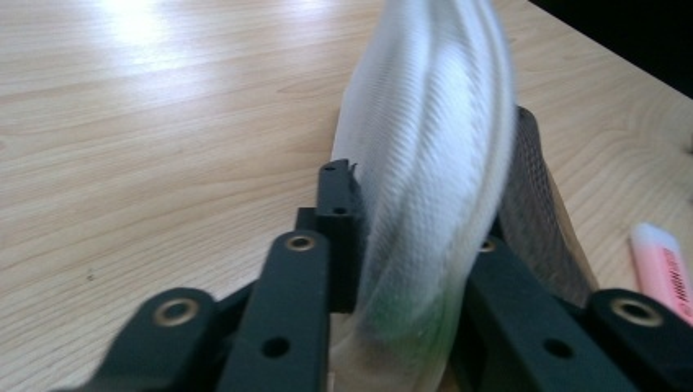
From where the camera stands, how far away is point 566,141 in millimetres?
306

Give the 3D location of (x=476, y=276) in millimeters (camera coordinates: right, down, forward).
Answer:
(25, 15, 68)

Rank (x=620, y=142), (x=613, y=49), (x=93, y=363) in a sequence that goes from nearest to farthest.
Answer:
(x=93, y=363)
(x=620, y=142)
(x=613, y=49)

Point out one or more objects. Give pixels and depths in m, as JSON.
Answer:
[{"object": "highlighter", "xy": [666, 265], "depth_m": 0.215}, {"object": "pencil case", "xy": [429, 178], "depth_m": 0.071}]

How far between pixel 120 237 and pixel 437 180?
15.3 centimetres

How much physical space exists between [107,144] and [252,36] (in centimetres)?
15.4

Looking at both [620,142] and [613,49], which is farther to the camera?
[613,49]

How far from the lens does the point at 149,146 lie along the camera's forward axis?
0.647 feet

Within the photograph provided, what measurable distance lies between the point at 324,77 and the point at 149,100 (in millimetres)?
125

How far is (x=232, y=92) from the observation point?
24.2 cm

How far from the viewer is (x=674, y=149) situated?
0.35 m

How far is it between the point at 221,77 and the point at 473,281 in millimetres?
236

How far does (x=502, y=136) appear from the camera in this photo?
0.231 feet

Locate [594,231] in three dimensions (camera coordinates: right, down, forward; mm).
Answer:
(169, 24, 241)

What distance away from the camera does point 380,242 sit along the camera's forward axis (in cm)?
7.5

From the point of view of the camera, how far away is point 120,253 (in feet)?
0.51

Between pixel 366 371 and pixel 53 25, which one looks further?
pixel 53 25

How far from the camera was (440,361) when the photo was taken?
0.07 metres
